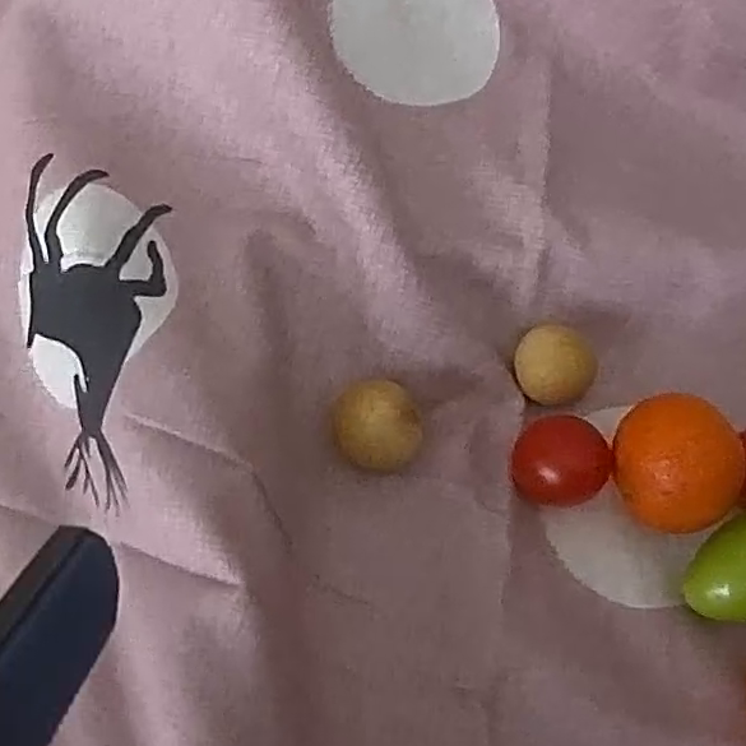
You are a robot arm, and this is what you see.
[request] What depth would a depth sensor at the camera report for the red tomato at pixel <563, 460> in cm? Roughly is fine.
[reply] 22 cm
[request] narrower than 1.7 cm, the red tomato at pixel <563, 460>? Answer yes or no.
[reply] no
